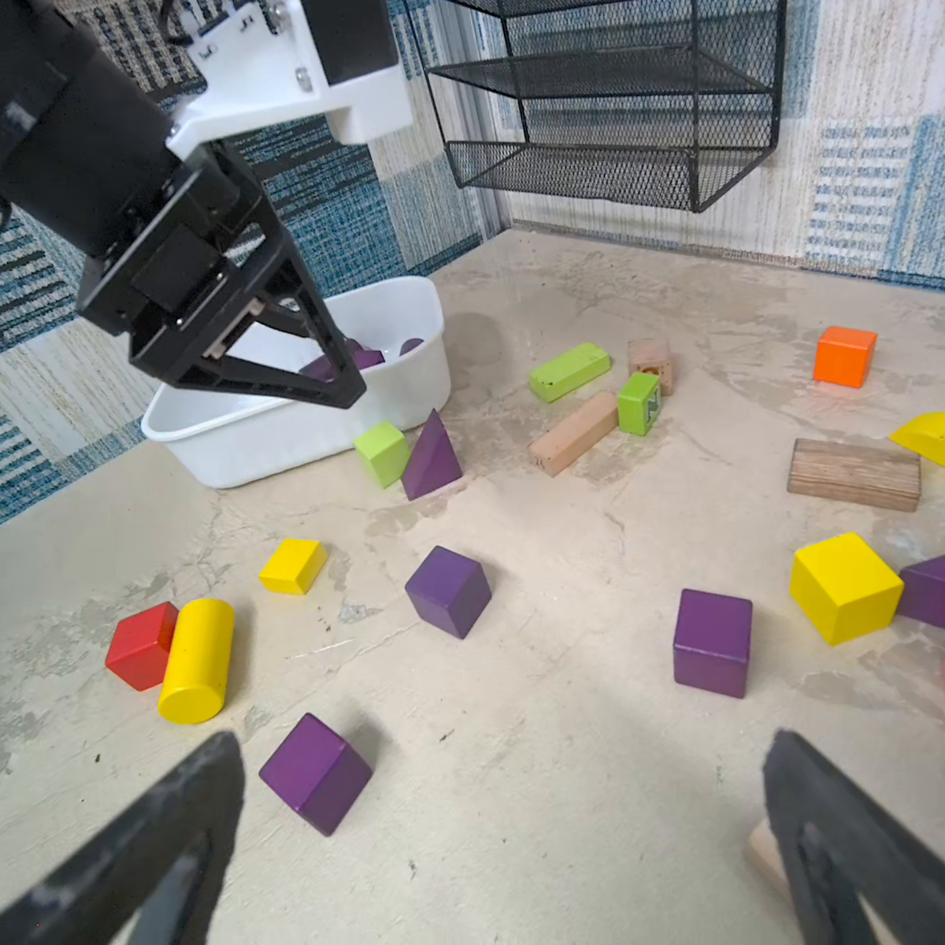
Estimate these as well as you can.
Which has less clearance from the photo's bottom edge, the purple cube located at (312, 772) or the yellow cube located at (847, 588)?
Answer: The purple cube.
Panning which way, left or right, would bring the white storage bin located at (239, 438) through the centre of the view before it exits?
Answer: Left.
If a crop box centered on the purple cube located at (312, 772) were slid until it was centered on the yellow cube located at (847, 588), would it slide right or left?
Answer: Right.
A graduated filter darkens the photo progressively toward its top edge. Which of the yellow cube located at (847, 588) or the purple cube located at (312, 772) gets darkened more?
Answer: The yellow cube.
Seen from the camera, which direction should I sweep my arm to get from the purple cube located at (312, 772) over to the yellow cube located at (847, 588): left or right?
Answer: Right.
